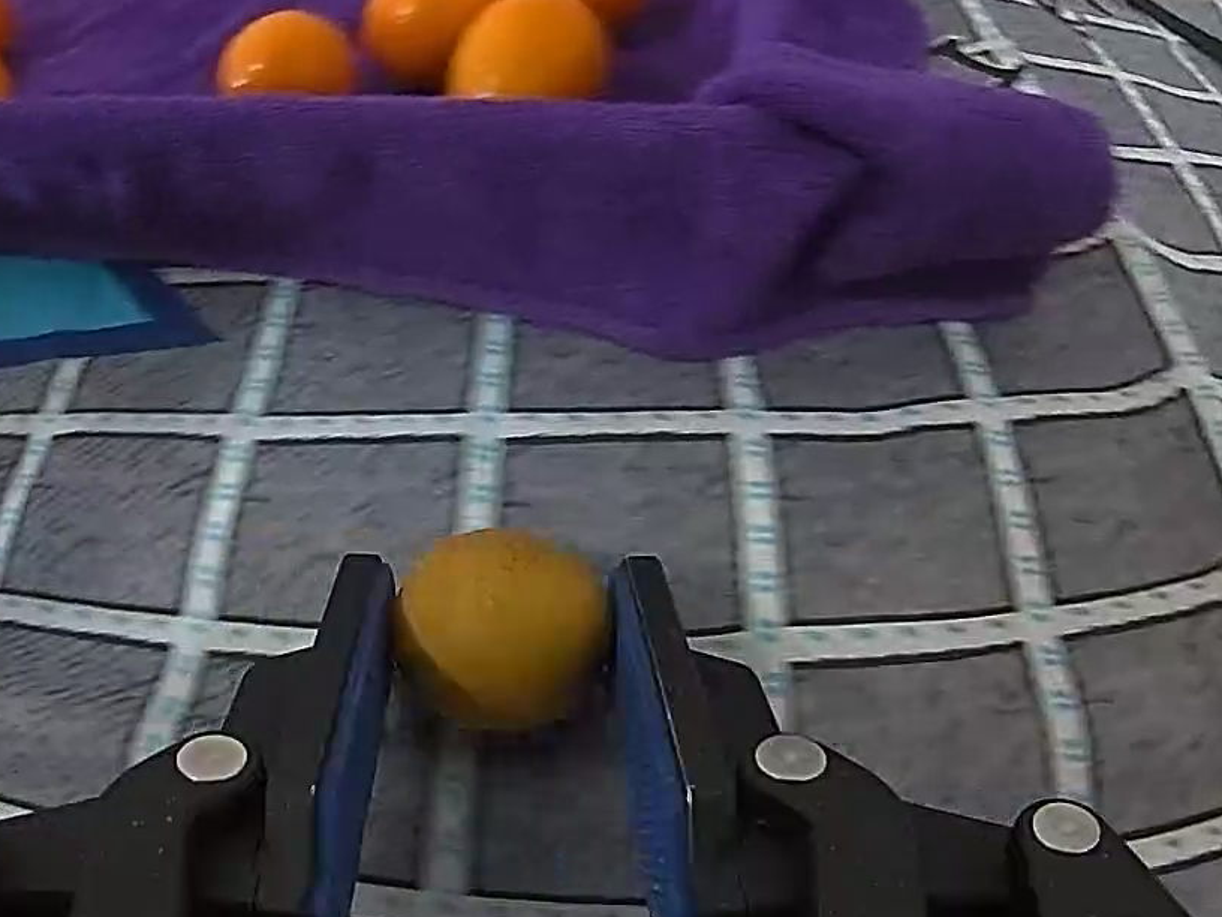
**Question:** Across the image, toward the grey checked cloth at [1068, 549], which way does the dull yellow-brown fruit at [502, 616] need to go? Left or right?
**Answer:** Right.

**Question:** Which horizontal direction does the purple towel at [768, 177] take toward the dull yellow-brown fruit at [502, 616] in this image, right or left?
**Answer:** Left.

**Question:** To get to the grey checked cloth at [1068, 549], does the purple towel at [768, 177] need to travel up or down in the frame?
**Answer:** Down.

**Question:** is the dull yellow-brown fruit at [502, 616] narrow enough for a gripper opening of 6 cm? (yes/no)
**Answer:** Yes.

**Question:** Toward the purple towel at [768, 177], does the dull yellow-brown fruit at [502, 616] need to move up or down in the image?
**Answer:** Up.

